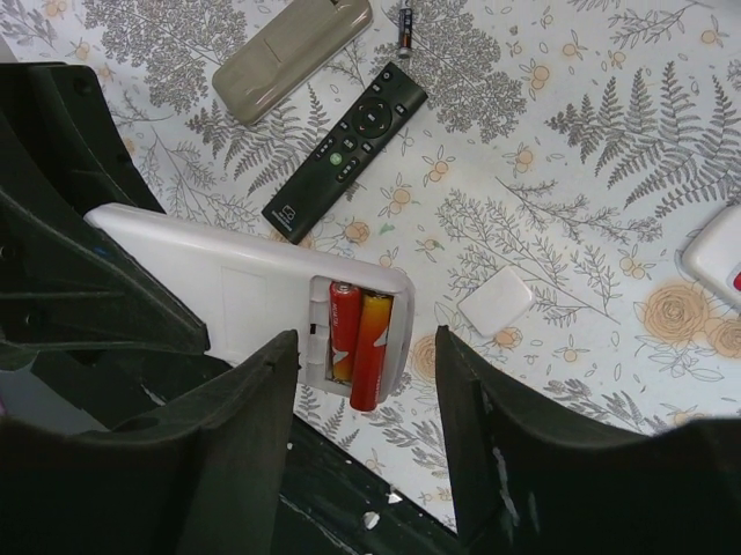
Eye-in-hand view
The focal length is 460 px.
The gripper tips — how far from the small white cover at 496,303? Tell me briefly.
Around 21.2cm, I'd say.
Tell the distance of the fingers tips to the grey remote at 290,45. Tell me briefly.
Around 27.5cm, I'd say.
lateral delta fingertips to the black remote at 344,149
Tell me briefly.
Something like 1.9cm to the left.
